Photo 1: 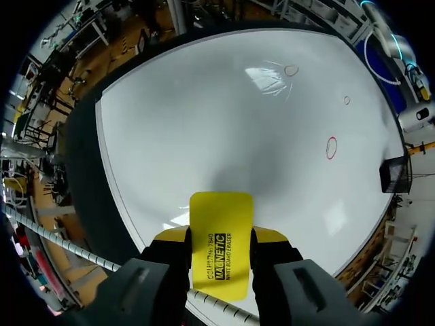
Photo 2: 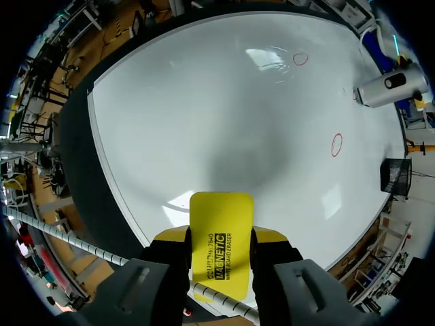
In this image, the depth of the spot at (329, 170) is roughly 0.18 metres.
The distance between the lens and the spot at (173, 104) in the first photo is 0.19 metres.
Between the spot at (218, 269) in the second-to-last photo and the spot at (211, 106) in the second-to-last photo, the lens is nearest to the spot at (218, 269) in the second-to-last photo.
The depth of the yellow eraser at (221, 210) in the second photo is 0.10 metres.
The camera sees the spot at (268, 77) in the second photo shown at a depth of 0.17 metres.
